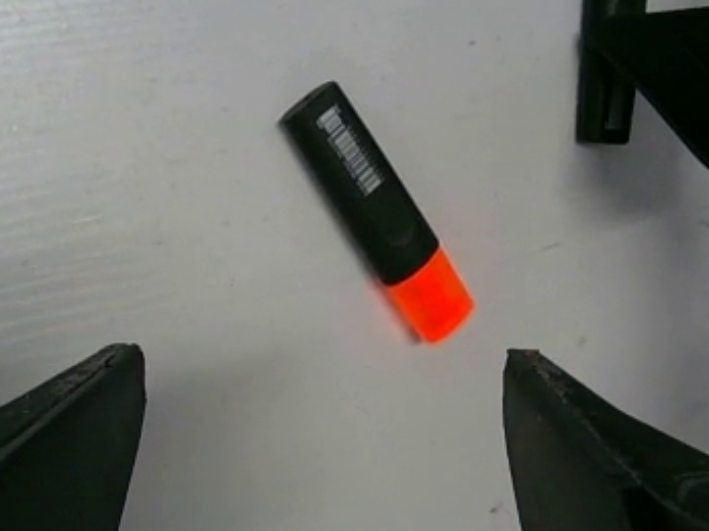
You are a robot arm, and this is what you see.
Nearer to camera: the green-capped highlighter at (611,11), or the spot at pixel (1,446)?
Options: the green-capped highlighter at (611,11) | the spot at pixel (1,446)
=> the spot at pixel (1,446)
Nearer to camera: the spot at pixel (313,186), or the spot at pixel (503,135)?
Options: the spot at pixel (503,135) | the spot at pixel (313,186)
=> the spot at pixel (313,186)
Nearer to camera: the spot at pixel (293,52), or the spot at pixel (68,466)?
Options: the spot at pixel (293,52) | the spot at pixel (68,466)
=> the spot at pixel (68,466)
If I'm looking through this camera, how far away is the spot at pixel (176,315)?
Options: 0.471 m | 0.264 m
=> 0.264 m
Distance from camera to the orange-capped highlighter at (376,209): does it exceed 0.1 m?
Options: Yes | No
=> Yes
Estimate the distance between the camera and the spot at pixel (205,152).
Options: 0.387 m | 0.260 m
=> 0.260 m
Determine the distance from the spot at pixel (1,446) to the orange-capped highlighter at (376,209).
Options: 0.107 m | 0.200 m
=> 0.200 m
